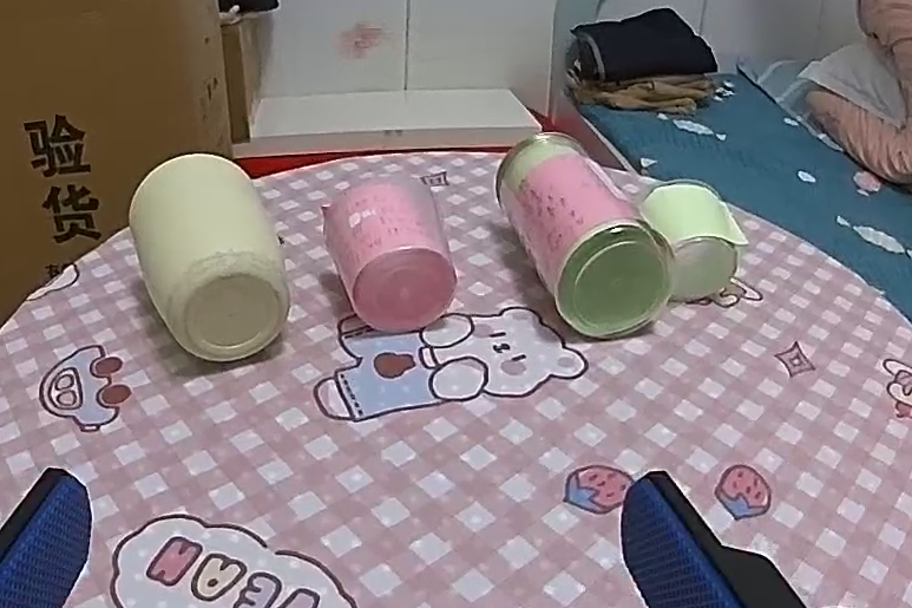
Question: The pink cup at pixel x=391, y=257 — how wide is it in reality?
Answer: 0.057 metres

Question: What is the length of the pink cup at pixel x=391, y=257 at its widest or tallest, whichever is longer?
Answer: 0.086 metres

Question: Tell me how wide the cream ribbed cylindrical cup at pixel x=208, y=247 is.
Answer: 0.070 metres

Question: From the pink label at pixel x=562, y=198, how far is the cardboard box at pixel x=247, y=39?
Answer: 1.264 metres

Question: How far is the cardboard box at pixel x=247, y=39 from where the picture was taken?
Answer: 1.499 metres

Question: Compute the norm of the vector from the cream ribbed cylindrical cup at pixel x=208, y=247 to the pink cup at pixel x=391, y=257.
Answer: 0.090 metres

